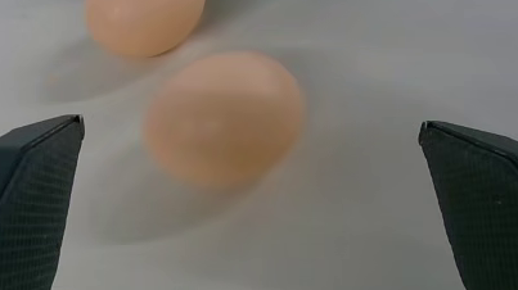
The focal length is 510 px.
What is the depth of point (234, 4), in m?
0.24
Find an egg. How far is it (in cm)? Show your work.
Position in the image: (224, 119)
Opposite edges: (164, 170), (286, 69)
Span in pixels = √((286 − 164)² + (170 − 69)²) = 158 px
True span ≈ 5.0 cm
Distance = focal length × true span / span in pixels = 510 × 5.0 / 158 = 16.1 cm
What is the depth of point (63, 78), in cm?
23.1
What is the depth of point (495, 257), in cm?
7.7
